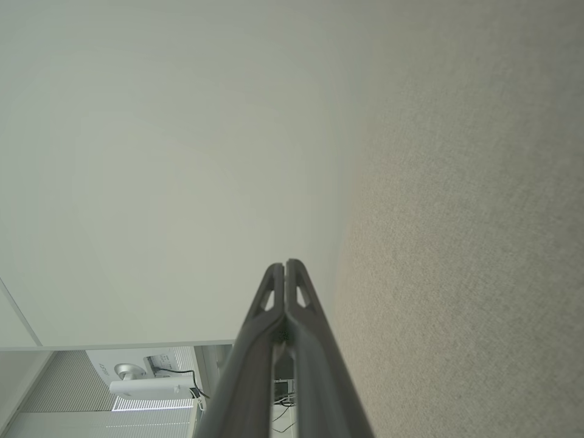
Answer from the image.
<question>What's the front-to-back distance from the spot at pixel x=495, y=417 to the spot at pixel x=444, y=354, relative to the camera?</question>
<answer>0.042 m.</answer>
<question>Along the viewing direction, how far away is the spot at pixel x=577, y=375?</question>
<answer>0.116 m.</answer>
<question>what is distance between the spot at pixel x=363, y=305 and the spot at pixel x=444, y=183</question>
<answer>0.197 m.</answer>
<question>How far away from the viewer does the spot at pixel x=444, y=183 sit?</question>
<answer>0.201 m.</answer>
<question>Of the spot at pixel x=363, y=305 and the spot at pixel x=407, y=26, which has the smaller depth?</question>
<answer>The spot at pixel x=407, y=26.</answer>
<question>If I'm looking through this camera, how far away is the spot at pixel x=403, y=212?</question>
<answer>0.254 m.</answer>
